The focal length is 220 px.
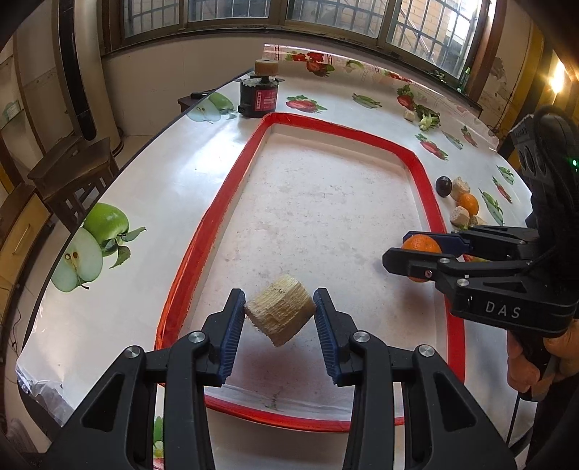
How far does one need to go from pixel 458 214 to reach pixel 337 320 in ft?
0.79

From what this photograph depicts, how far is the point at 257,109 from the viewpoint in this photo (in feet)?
0.96

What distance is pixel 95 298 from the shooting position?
12.6 centimetres

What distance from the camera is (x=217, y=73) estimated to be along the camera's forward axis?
3.658ft

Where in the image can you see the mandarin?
(423, 246)

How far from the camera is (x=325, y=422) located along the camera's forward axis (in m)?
0.09

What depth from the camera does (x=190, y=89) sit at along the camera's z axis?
1213 millimetres

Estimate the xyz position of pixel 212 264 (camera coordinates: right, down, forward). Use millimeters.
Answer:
(-49, 21, 161)

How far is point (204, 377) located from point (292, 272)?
108 mm

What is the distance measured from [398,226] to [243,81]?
290mm

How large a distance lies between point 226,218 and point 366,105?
445 mm

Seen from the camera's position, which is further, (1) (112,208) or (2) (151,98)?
(2) (151,98)

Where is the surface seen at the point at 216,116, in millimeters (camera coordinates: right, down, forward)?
(-92, -179, 287)

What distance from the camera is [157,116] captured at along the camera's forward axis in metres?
1.41

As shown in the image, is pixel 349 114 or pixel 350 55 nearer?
pixel 349 114

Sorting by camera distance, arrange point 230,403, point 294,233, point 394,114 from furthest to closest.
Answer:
point 394,114, point 294,233, point 230,403

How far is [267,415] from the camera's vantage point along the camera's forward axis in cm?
9.0

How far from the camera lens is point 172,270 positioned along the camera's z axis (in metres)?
0.15

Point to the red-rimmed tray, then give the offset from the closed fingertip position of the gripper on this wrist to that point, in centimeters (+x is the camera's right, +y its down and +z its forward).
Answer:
(203, 231), offset (-5.0, -3.8, 1.4)
